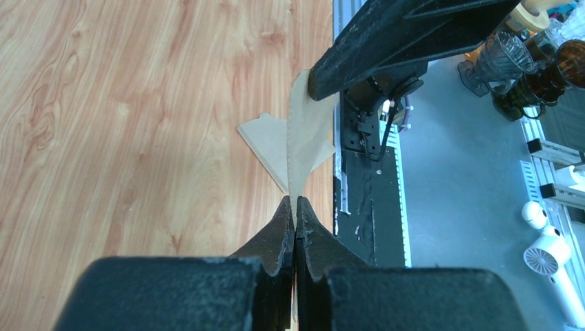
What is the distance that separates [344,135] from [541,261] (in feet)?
1.404

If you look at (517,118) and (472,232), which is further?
(517,118)

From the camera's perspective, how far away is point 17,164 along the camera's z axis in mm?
305

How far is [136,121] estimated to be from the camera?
1.205 ft

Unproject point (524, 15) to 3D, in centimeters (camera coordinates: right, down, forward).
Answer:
(45.2, -30.5, 58.8)

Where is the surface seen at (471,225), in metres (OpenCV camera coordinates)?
(0.309, 0.103, 0.527)

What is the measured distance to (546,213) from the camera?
627 millimetres

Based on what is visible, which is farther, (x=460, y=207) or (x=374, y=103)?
(x=460, y=207)

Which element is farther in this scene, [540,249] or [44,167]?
[540,249]

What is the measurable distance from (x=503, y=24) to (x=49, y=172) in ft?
2.700

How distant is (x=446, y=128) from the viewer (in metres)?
0.594

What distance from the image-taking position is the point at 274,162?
1.381 feet

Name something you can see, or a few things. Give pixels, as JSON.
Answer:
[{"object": "thin tan paper coffee filter", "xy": [309, 138]}]

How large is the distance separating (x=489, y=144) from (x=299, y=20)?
18.52 inches

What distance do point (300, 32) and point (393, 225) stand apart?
370mm

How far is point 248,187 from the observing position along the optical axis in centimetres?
39.5

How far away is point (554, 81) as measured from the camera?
0.600 meters

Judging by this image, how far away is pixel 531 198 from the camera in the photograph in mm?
624
